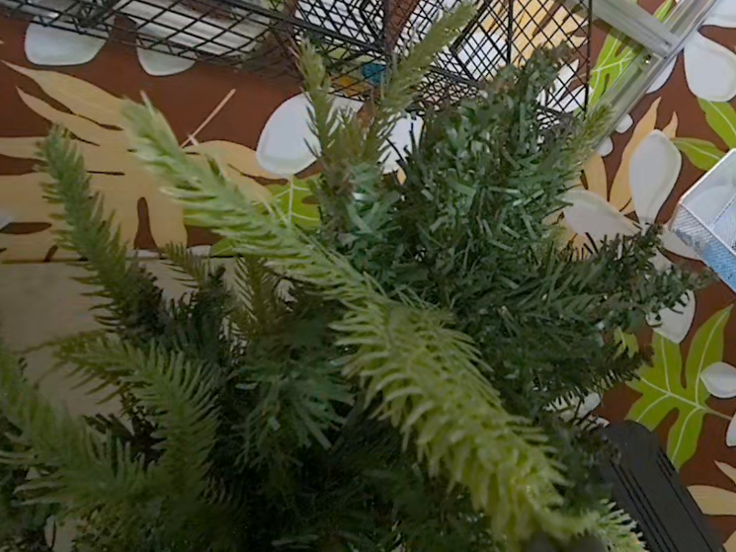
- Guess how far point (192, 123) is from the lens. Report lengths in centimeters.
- 58.0 centimeters
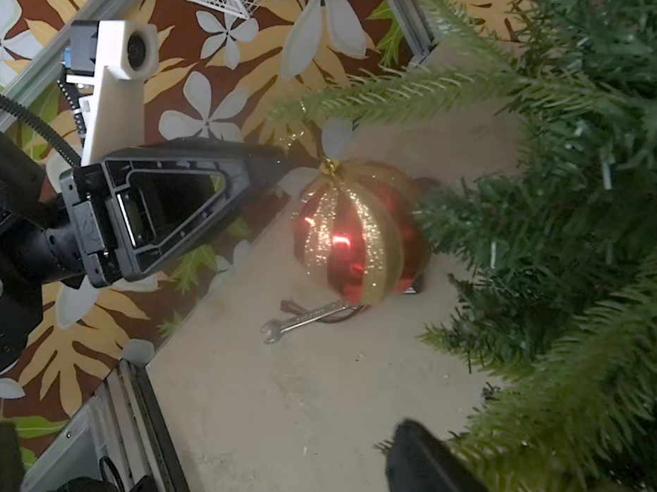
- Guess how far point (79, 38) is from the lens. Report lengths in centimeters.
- 24.4 centimeters
